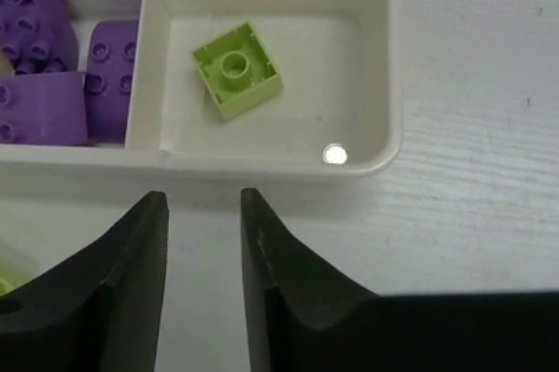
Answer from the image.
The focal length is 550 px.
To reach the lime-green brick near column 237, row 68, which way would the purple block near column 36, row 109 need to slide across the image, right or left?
right

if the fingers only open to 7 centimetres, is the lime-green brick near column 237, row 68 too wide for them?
No.

